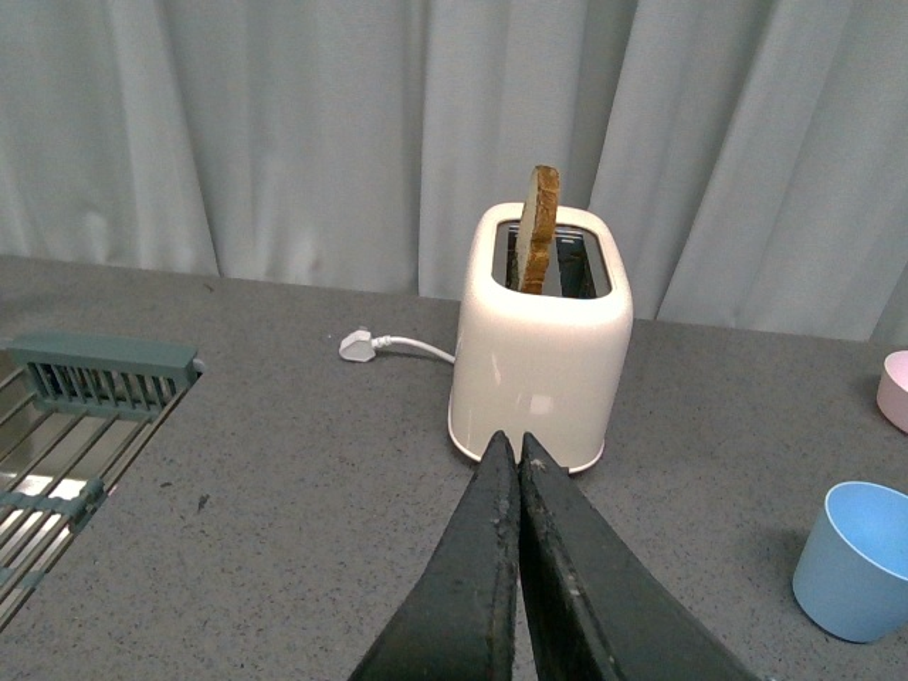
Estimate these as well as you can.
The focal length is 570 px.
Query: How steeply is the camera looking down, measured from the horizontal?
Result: 33°.
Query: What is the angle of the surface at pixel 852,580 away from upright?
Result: 1°.
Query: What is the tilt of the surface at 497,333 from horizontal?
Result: 84°.
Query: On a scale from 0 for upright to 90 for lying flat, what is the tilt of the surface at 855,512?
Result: 22°.
